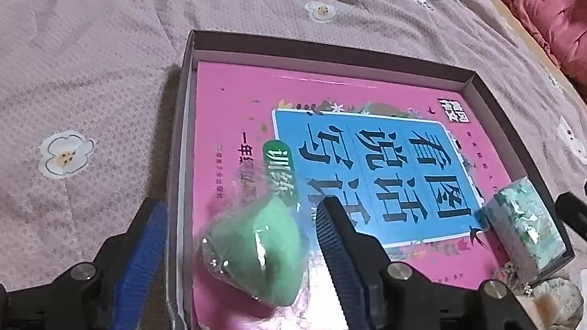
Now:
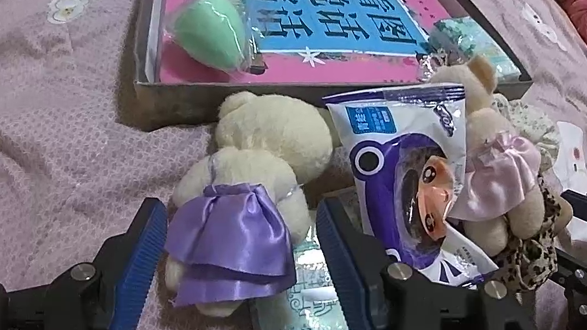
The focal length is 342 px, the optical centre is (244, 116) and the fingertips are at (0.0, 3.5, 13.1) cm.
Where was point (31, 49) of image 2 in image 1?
[20, 212]
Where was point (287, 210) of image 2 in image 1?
out of view
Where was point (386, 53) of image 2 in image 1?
[442, 238]
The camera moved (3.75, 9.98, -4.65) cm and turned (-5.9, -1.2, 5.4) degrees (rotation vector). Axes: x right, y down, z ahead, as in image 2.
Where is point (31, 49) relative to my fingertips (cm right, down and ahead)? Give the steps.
Same point in image 1: (20, 212)
Lens distortion: too large to triangulate
Depth by eye ≈ 21.4 cm
Right of the camera ≈ -15.7 cm
Down from the camera ≈ -5.0 cm
Offset = (right, down, depth) - fingertips = (-15.7, -5.0, 21.4) - (0.0, 3.5, 13.1) = (-15.7, -8.5, 8.3) cm
Would the fingertips close on that exact spot? no
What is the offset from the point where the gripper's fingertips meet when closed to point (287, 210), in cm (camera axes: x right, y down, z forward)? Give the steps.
Same point in image 1: out of view, so can't triangulate
Depth by eye ≈ 13.6 cm
Right of the camera = (x - centre x) * depth / focal length = (287 - 244) * 13.6 / 342 = 1.7 cm
Down from the camera = (y - centre y) * depth / focal length = (210 - 116) * 13.6 / 342 = 3.7 cm
Offset = (right, down, depth) - fingertips = (1.7, 3.7, 13.6) - (0.0, 3.5, 13.1) = (1.7, 0.2, 0.5) cm
Would the fingertips close on that exact spot? yes
